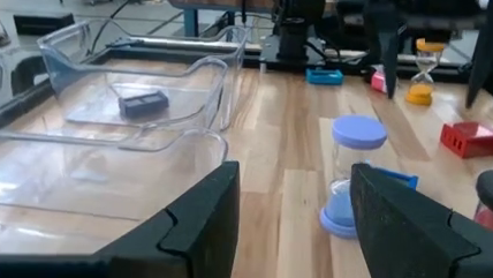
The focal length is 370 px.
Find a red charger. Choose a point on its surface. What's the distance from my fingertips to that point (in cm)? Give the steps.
Where the fingertips would meet: at (296, 186), depth ~ 11.0 cm
Red charger: at (470, 139), depth ~ 45.4 cm
Forward = object depth - fingertip depth = 45.4 - 11.0 = 34.4 cm
Right of the fingertips ~ 24.5 cm
Down from the fingertips ~ 0.3 cm
Distance = sqrt(forward**2 + right**2 + down**2) = sqrt(34.4**2 + 24.5**2 + 0.3**2) = 42.2 cm
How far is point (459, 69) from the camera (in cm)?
71.8
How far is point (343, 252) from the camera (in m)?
0.307
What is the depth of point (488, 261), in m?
0.057
